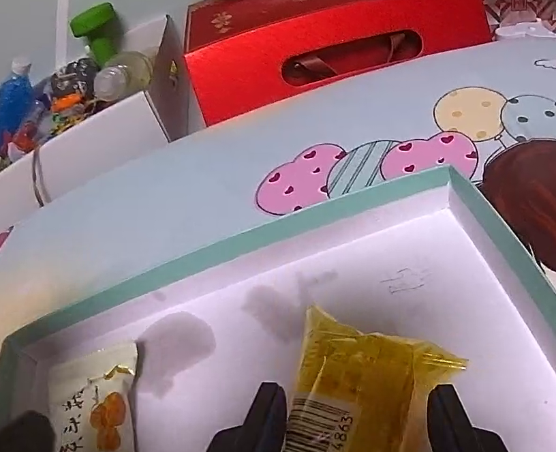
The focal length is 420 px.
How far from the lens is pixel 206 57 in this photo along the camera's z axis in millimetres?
399

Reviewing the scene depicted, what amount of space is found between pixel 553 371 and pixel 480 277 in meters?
0.060

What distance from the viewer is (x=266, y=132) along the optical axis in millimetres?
330

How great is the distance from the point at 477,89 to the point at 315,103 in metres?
0.132

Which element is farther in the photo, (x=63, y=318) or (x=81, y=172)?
(x=81, y=172)

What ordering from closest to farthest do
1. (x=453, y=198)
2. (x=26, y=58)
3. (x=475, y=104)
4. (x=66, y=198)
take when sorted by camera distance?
(x=453, y=198) → (x=475, y=104) → (x=66, y=198) → (x=26, y=58)

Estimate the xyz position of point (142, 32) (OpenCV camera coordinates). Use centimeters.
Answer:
(-22.7, -31.3, 60.2)

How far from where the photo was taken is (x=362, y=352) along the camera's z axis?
133 mm

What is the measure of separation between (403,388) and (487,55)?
0.322 metres

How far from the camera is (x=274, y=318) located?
0.206 meters

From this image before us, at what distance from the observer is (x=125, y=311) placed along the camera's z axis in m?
0.228

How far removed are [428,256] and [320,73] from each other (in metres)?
0.275

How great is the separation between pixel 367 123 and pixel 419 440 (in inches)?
8.79

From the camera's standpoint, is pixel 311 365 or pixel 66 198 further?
pixel 66 198

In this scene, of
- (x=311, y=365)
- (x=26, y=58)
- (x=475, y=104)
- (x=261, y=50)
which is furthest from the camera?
(x=26, y=58)

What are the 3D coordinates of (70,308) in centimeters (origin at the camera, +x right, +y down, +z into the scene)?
(-12.4, 4.3, 22.3)

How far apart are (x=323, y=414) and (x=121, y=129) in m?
0.353

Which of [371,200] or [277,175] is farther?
[277,175]

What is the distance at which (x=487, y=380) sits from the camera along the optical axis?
0.498ft

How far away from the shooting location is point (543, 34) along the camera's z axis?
0.432m

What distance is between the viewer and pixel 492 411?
5.58 inches

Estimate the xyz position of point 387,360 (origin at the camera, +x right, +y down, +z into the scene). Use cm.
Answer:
(3.6, 4.5, 13.1)

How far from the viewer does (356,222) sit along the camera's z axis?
8.67 inches
